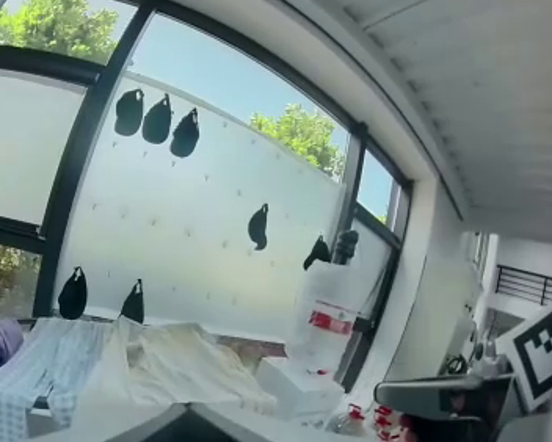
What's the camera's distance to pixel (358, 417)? approx. 1.39 m
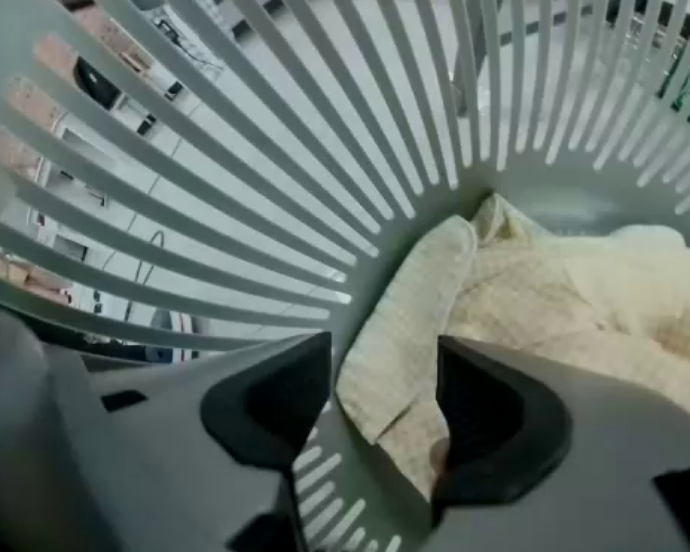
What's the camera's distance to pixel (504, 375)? approx. 0.06 m
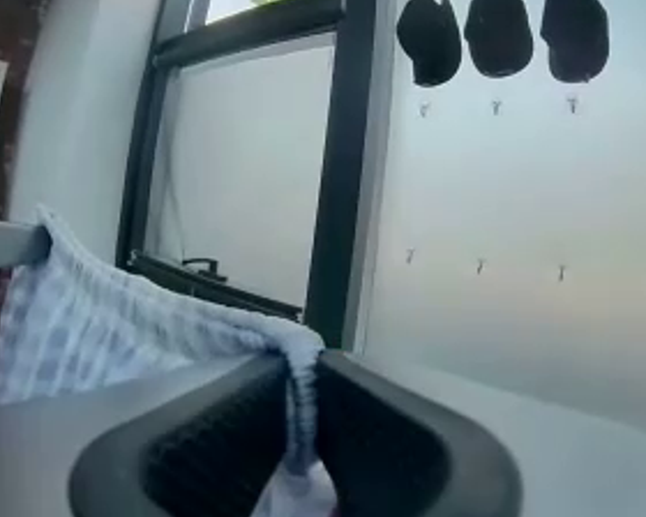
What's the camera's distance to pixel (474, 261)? approx. 0.68 m
